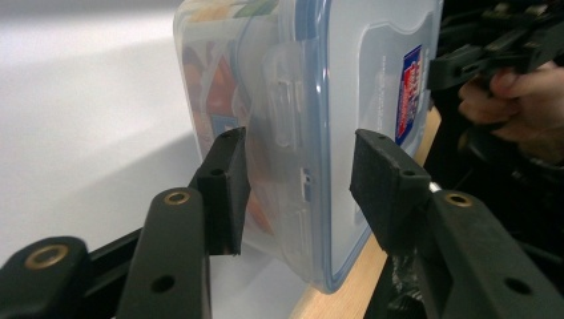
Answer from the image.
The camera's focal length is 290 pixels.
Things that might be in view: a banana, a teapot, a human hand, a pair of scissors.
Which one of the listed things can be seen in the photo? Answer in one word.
Hand
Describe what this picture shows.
A black gripper's two jaws are on either side of a clear plastic container with a blue-edged lid, next to a white surface, with a hand and another black device in the background.
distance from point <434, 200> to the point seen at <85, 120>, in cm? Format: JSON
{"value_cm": 15.8}
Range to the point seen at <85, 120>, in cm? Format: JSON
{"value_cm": 14.4}
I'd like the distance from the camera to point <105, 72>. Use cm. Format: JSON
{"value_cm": 16.3}
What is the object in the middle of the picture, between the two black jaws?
It is a clear plastic container with a lid.
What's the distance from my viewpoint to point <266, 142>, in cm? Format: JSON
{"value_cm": 11.7}
